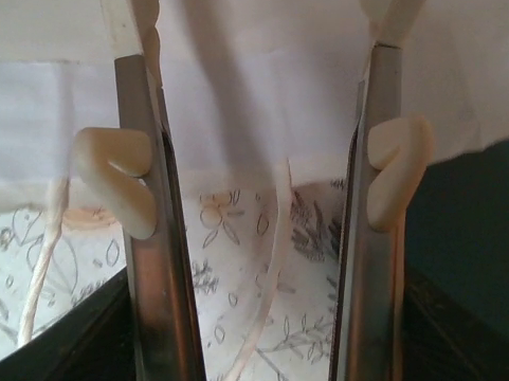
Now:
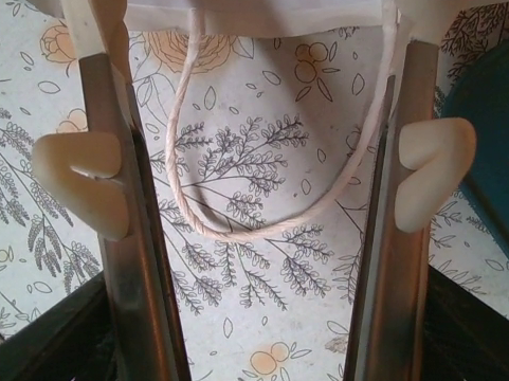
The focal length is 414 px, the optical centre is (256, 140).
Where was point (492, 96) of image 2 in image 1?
hidden
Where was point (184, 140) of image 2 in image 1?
hidden
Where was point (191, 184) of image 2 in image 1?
hidden
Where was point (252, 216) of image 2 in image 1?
hidden
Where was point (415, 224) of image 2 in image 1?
moved
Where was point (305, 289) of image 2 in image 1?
out of view
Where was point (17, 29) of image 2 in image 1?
out of view
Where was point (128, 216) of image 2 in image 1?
on the gripper
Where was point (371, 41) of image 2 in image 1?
[271, 183]
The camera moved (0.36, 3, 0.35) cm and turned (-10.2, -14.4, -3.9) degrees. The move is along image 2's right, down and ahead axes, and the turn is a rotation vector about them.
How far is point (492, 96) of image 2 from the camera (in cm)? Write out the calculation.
In image 1: hidden, so can't triangulate
Estimated depth ≈ 16.9 cm
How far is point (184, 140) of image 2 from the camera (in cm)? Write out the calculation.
In image 1: hidden, so can't triangulate
Estimated depth ≈ 18.0 cm
